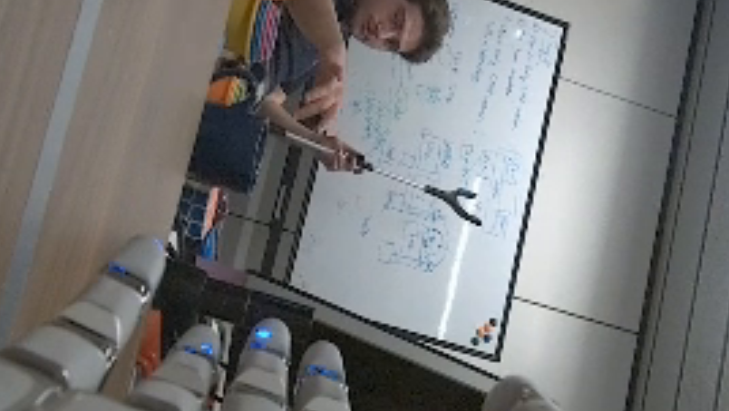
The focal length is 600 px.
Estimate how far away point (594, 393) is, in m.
2.327
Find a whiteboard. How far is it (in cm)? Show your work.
Pixel: (444, 121)
Opposite edges: (350, 142), (532, 188)
Span in the image = √((532 − 350)² + (188 − 142)²) = 188 px
Real span ≈ 64.8 cm
Distance from the camera = focal length × real span / span in the image = 600 × 64.8 / 188 = 206.8 cm
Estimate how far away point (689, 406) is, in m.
2.013
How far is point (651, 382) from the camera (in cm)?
221.7
